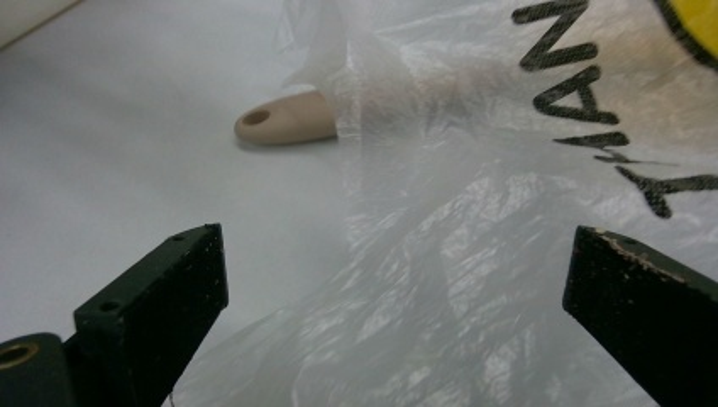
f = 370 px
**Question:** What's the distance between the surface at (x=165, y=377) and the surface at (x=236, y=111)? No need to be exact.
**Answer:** 145 mm

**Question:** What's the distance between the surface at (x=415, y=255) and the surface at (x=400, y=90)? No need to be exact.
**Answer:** 77 mm

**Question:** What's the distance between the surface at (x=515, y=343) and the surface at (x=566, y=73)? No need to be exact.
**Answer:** 116 mm

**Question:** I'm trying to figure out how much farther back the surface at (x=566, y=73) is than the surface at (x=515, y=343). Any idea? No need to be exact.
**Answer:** 35 mm

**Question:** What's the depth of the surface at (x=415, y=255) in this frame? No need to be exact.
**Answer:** 139 mm

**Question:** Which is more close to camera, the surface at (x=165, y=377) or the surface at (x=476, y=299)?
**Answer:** The surface at (x=165, y=377)

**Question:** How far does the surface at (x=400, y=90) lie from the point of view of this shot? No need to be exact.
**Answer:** 168 mm

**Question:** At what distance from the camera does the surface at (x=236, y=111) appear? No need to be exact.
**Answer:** 186 mm

